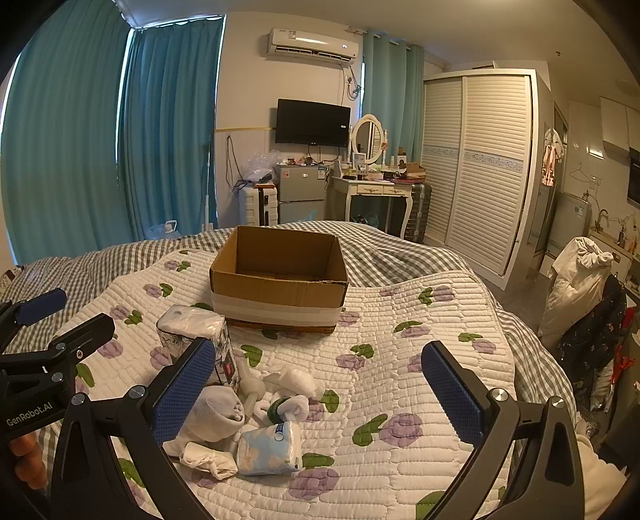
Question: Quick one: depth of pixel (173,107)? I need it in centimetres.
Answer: Roughly 154.4 centimetres.

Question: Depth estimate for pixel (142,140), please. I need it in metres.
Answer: Roughly 1.553 metres.

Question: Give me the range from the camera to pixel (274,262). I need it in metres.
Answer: Roughly 0.540 metres.

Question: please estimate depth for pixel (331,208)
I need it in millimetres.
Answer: Roughly 2313 millimetres.

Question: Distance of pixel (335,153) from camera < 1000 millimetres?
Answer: No.

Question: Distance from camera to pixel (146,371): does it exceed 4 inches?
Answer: Yes.

